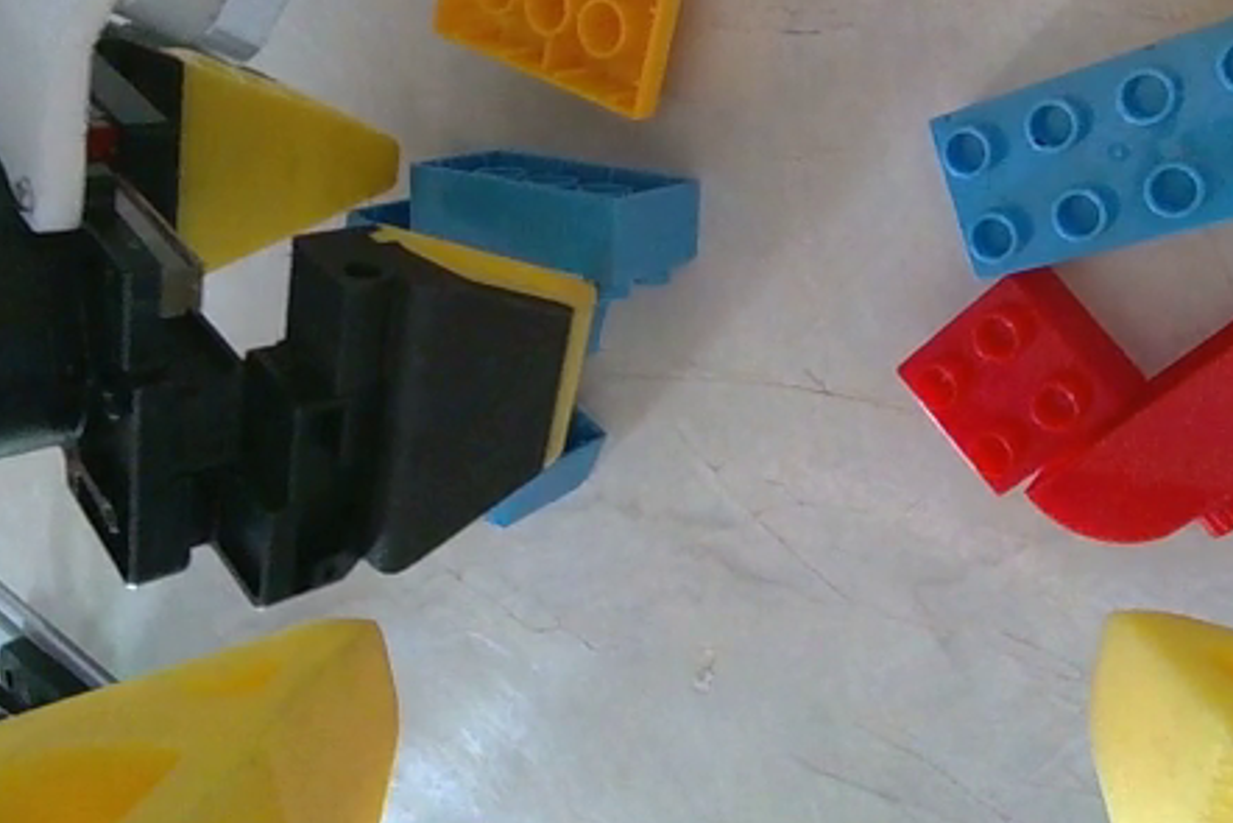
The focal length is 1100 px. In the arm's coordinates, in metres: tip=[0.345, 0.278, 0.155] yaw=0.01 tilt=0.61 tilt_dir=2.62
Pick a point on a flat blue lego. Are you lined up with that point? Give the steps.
Flat blue lego: at (1139, 135)
Spot straight below the gripper: (1089, 353)
Error right in the image ≈ 0.007 m
Error up in the image ≈ 0.039 m
Image right, in the arm's axes = (cos(yaw), sin(yaw)) = (cos(0.01), sin(0.01)) = (1.000, 0.010)
Image up, in the arm's axes = (-sin(yaw), cos(yaw)) = (-0.010, 1.000)
Move = error right · image right + error up · image up = 0.007 · (1.000, 0.010) + 0.039 · (-0.010, 1.000) = (0.007, 0.039) m
Goal = tip + move = (0.345, 0.278) + (0.007, 0.039) = (0.352, 0.317) m
Distance to move = √(0.007² + 0.039²) = 0.040 m
Lined up (within 0.02 m)? 0.040 ≥ 0.02, so no
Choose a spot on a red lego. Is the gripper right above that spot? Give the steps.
Red lego: at (1027, 383)
Spot straight below the gripper: (1089, 353)
Error right in the image ≈ -0.011 m
Error up in the image ≈ -0.007 m
Image right, in the arm's axes = (cos(yaw), sin(yaw)) = (cos(0.01), sin(0.01)) = (1.000, 0.010)
Image up, in the arm's axes = (-sin(yaw), cos(yaw)) = (-0.010, 1.000)
Move = error right · image right + error up · image up = -0.011 · (1.000, 0.010) + (-0.007) · (-0.010, 1.000) = (-0.011, -0.007) m
Goal = tip + move = (0.345, 0.278) + (-0.011, -0.007) = (0.334, 0.271) m
Distance to move = √((-0.011)² + (-0.007)²) = 0.013 m
Lined up (within 0.02 m)? 0.013 < 0.02, so yes
